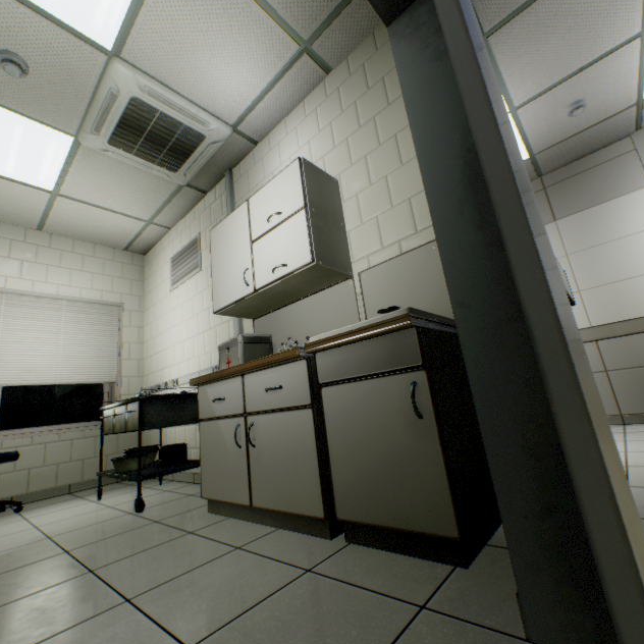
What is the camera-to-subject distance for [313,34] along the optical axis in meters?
2.42

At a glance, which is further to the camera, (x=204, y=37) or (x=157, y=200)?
(x=157, y=200)

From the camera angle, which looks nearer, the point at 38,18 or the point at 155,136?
the point at 38,18

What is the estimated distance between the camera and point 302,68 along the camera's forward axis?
2.65 meters

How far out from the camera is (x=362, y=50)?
2.50 metres

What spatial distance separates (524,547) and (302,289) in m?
1.96

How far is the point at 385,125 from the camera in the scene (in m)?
2.28

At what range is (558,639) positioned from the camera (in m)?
0.79

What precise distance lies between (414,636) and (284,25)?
11.1 ft

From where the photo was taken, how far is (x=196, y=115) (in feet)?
9.44

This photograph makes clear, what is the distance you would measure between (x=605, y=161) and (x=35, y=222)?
7.18m

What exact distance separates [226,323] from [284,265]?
148cm

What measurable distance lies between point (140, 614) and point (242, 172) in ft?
11.6

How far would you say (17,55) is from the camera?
230cm

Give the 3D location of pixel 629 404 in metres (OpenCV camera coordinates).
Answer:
(3.48, 0.93, 3.70)

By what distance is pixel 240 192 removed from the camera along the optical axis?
3479 millimetres

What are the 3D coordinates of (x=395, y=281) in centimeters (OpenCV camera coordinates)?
(47, -26, 209)

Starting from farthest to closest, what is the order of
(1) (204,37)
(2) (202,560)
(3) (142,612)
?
(1) (204,37), (2) (202,560), (3) (142,612)

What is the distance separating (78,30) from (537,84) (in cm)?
378

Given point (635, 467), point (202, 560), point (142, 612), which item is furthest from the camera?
point (635, 467)

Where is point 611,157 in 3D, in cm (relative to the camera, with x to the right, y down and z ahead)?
(357, -203, 401)

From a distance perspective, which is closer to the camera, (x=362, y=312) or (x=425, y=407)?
(x=425, y=407)

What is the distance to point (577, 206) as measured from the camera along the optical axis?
165 inches
